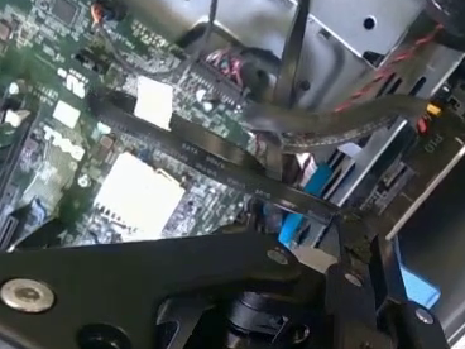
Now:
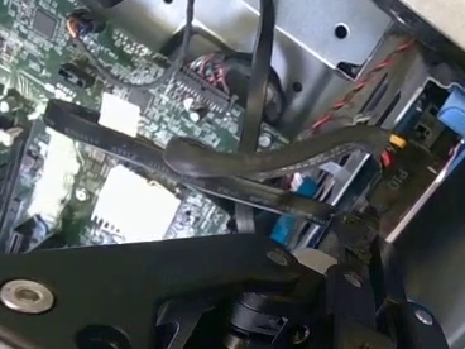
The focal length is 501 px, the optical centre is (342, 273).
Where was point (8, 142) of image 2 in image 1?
[15, 123]
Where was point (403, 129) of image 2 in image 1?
[439, 100]
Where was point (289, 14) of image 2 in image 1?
[323, 4]
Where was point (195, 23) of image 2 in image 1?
[215, 18]
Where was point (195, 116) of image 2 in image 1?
[208, 106]
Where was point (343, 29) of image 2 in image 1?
[371, 21]
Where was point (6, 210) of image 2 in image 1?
[2, 194]
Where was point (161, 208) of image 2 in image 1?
[164, 196]
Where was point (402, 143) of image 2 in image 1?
[438, 112]
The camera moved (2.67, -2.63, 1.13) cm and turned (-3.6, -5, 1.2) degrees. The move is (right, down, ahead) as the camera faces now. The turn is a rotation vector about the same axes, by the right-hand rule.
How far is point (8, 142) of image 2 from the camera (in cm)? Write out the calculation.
In image 1: (15, 123)
Lens distortion: too large to triangulate
Estimated depth ≈ 28.3 cm
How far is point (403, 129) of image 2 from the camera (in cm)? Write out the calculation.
In image 1: (439, 100)
Lens distortion: small
Corrected for the turn = (439, 100) rotated by (3.6, 5, -1.2) degrees = (484, 57)
Disparity in x = 484 − 403 = 81 px
Pixels from centre = 484 − 342 = 142 px
Depth = (focal length × move right − pixels from centre × move ahead) ÷ disparity = (501 × 2.67 − 142 × 1.13) ÷ 81 = (1337.67 − 160.46) ÷ 81 = 1177.21 ÷ 81 = 14.5 cm
